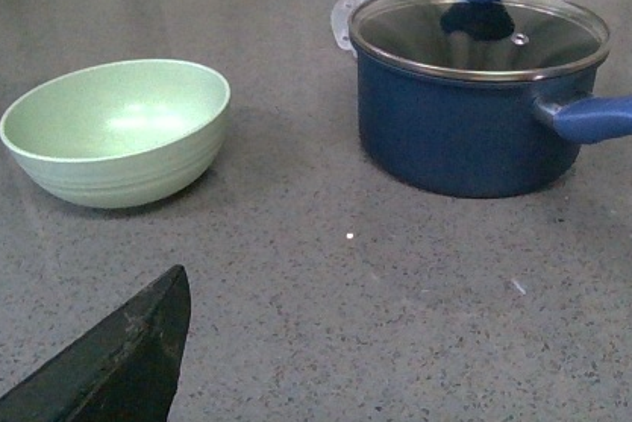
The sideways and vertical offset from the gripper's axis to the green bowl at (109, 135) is 0.20 meters left and 0.14 meters down.
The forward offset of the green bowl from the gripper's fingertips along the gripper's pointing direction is 0.30 meters.
